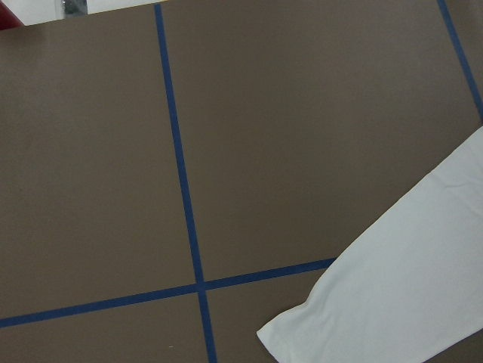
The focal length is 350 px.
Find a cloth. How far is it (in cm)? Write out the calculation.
Position in the image: (400, 296)
Edges: (366, 230), (463, 337)
Span in the image = √((463 - 366)² + (337 - 230)²) = 144 px
True span ≈ 15.3 cm
Depth = focal length · true span / span in the image = 350 · 15.3 / 144 = 37.2 cm
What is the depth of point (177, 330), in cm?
40.8
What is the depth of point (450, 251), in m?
0.397
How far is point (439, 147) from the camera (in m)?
0.420
